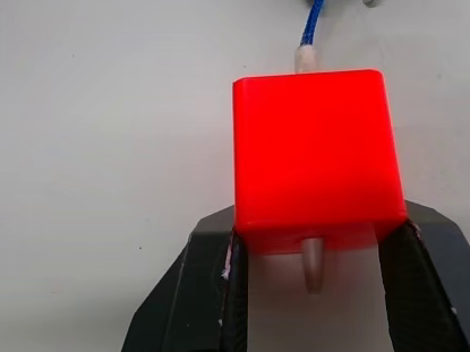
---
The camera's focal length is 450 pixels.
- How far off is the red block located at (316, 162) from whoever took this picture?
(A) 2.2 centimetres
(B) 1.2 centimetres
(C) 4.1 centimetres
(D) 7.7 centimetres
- D
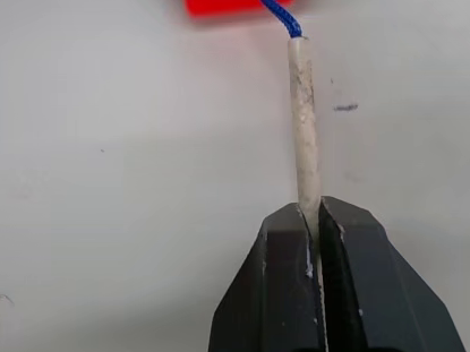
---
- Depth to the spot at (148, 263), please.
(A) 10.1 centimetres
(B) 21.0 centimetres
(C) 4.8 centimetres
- A
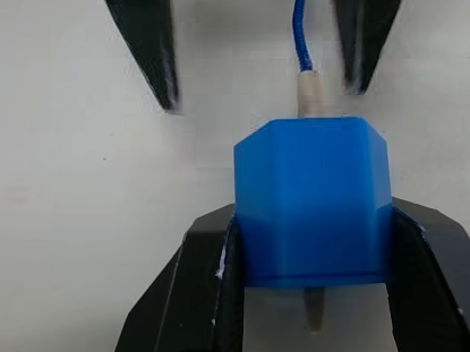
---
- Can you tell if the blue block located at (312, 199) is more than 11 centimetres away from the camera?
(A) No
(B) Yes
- A
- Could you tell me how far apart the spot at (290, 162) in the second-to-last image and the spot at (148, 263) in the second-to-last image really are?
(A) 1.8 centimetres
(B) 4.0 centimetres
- B
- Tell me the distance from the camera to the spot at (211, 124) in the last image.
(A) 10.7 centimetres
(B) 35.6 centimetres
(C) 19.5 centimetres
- A
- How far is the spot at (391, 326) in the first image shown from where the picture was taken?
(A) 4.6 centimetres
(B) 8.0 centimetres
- B
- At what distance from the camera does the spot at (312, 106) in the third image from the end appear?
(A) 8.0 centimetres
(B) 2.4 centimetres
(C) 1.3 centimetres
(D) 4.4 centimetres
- A
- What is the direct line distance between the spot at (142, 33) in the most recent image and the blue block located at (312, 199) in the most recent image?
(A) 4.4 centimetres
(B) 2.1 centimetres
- A
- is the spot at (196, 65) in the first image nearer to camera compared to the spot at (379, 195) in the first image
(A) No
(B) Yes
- A
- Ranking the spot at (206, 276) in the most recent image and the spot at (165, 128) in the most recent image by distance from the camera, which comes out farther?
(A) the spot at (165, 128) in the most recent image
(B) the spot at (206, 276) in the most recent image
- A
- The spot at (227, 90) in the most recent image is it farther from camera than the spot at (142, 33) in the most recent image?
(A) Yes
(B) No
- A
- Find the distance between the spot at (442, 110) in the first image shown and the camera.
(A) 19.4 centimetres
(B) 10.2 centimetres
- B
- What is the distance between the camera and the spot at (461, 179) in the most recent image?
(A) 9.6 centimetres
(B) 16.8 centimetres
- A
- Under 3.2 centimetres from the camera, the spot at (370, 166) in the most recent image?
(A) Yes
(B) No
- B
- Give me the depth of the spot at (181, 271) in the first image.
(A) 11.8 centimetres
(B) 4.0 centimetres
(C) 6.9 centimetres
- C
